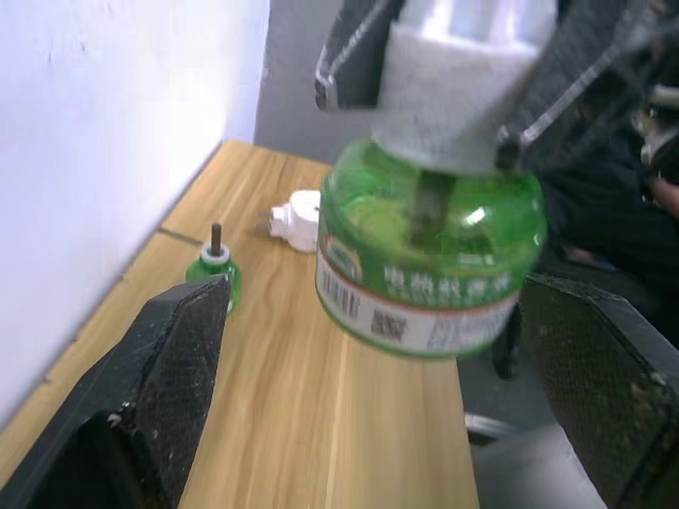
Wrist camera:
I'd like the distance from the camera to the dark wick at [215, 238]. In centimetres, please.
31.3 cm
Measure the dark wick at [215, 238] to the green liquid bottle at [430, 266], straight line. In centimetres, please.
25.6 cm
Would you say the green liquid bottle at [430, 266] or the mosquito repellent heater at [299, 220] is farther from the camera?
The mosquito repellent heater
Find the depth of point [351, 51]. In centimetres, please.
7.0 cm
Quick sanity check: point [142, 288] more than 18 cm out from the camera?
Yes
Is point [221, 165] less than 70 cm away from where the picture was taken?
Yes
